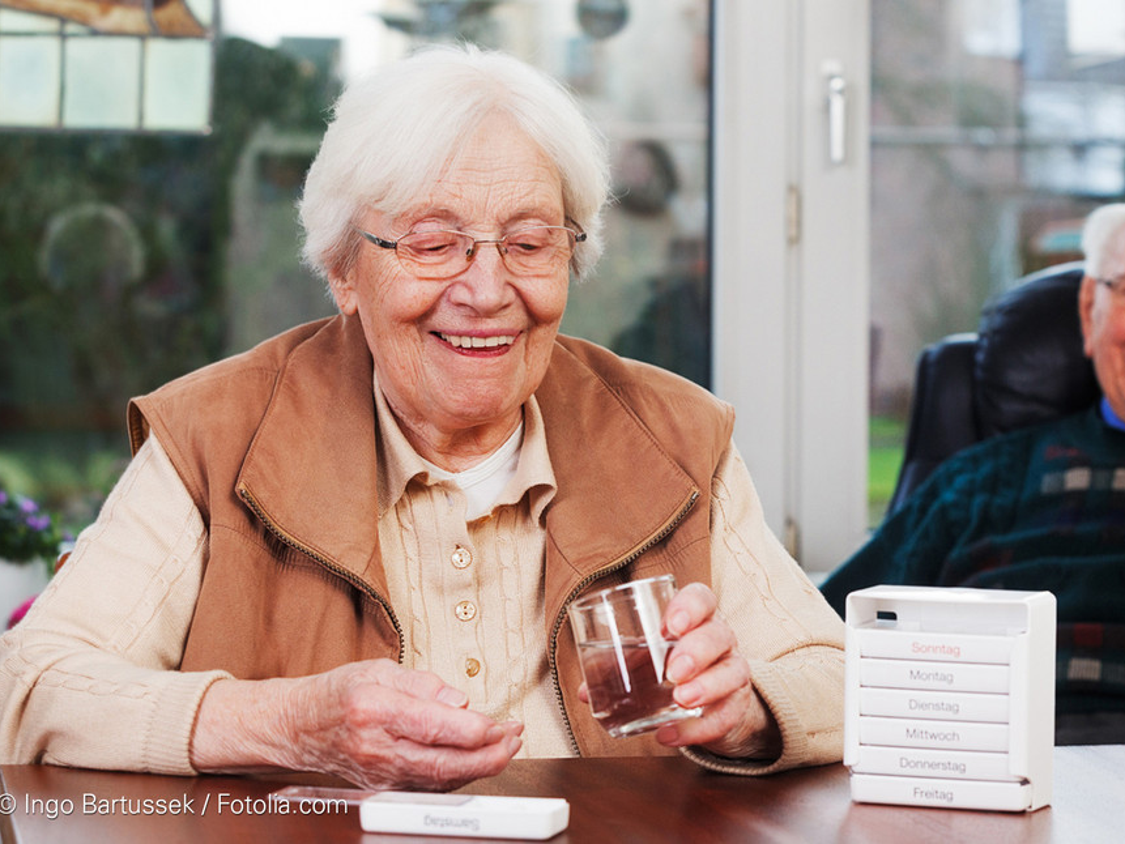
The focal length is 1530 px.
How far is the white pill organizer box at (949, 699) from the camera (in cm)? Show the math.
Edges: (949, 587), (949, 808)
Actual size ≈ 16.6 cm
Size in the image = 808 - 587 = 221 px
Depth = focal length × actual size / size in the image = 1530 × 16.6 / 221 = 114.9 cm
